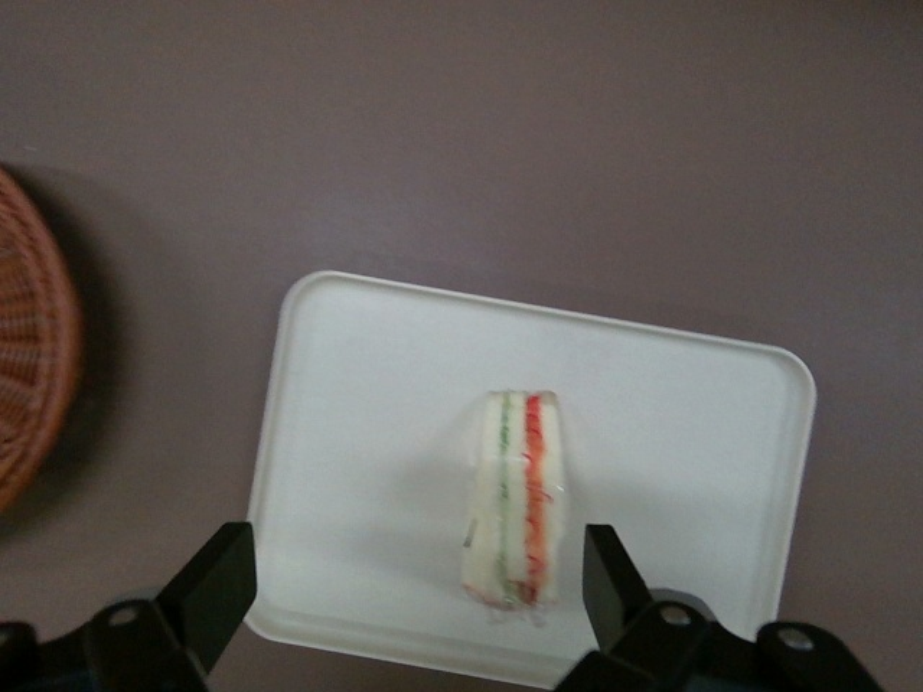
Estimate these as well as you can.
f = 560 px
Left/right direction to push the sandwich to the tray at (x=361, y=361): left.
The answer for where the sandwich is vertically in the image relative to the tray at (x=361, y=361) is down.
